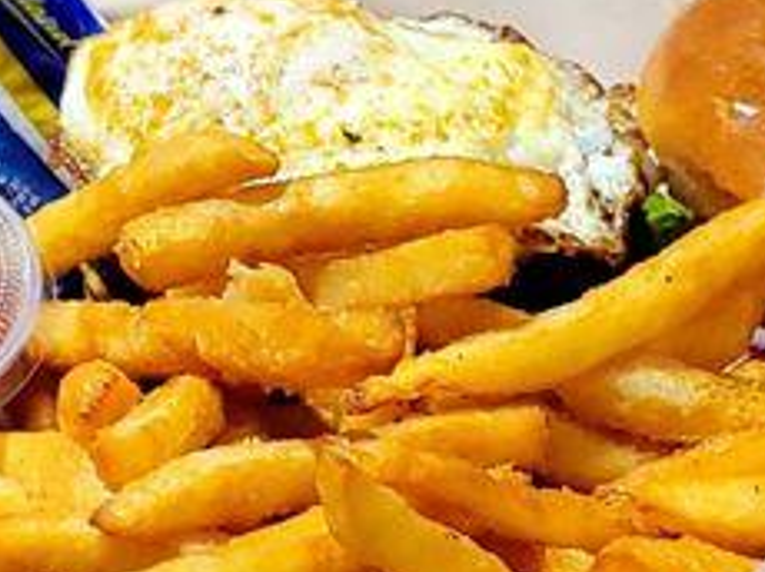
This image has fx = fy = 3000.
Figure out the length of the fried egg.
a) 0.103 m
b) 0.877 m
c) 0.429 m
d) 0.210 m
a) 0.103 m
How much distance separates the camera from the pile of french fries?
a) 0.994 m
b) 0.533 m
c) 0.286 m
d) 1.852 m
b) 0.533 m
